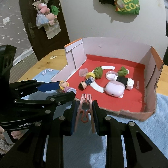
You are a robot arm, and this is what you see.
Would you say the spot at pixel (93,135) lies more than 30 centimetres from where the camera is? No.
Would you say the spot at pixel (136,70) lies more than 49 centimetres from where the camera is? No.
Would you say the spot at pixel (100,77) lies more than 30 centimetres from where the camera is? No.
Would you say the spot at pixel (47,57) lies more than 30 centimetres from where the camera is? Yes.
Would you say the spot at pixel (140,117) lies more than 25 centimetres from where the camera is? No.
Would you say the spot at pixel (62,97) lies more than 30 centimetres from where the camera is? No.
depth from camera for the spot at pixel (80,48) 30.7 centimetres.
